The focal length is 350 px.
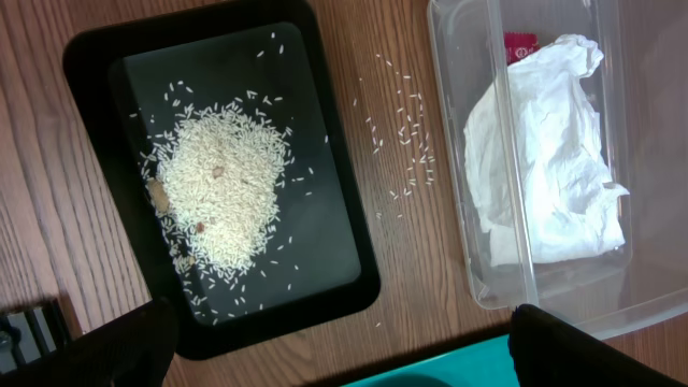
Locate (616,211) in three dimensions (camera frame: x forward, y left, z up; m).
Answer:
(0.356, -0.280, -0.017)

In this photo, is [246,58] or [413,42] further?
[413,42]

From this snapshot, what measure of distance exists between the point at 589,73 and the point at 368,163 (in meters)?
0.22

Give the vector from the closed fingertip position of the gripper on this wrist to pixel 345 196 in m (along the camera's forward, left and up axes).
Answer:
(0.238, -0.001, 0.032)

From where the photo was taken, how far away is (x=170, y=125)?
0.977 ft

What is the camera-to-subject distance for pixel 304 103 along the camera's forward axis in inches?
12.33

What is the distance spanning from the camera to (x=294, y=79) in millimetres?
308

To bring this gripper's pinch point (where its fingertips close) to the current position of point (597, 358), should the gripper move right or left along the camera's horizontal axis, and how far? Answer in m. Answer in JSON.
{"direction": "right", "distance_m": 0.048}

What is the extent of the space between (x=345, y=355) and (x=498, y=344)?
0.17 m

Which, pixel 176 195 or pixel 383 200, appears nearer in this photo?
pixel 176 195

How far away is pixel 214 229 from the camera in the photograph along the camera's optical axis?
12.43 inches

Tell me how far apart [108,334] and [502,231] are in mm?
340

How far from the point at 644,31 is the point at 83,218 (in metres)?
0.57

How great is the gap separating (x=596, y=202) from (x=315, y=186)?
27.2 centimetres

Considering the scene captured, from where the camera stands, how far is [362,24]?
313 millimetres

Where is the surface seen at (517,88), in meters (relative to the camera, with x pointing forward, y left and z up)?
(0.301, -0.149, 0.092)

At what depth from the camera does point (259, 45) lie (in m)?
0.30

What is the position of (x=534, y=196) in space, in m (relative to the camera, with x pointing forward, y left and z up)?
(0.324, -0.177, -0.001)

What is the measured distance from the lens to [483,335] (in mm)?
381

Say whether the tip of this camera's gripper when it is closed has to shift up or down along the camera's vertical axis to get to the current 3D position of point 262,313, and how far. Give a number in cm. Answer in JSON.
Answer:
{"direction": "down", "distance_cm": 8.1}

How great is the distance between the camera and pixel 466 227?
1.160ft

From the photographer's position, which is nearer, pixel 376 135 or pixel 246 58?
pixel 246 58

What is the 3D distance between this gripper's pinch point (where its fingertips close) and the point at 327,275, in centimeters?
25.2

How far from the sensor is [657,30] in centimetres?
35.6

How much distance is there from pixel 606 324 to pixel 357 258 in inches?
8.45
